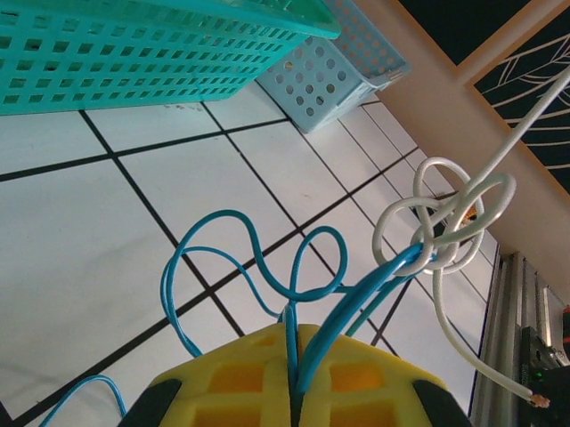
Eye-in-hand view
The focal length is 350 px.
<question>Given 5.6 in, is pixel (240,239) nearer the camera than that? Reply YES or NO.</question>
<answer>NO</answer>
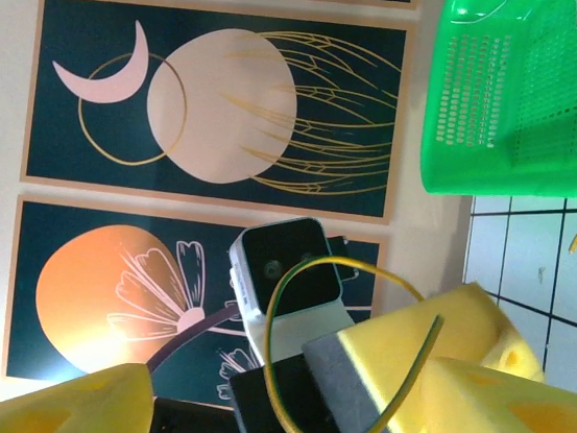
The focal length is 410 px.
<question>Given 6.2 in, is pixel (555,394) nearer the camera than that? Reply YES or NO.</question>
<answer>YES</answer>
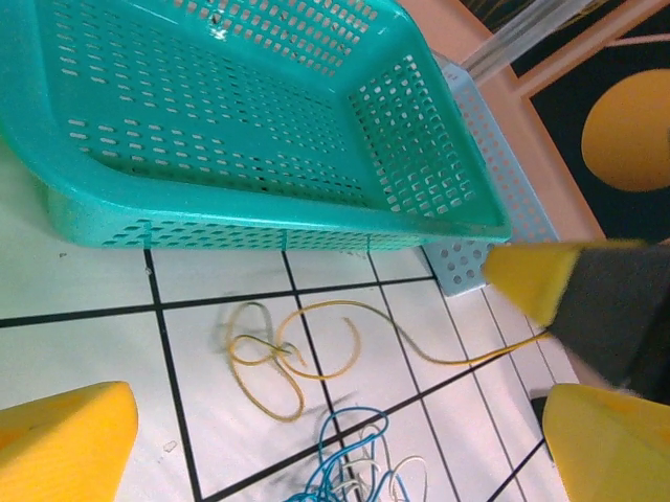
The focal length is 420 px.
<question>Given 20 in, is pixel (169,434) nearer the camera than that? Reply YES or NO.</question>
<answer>YES</answer>
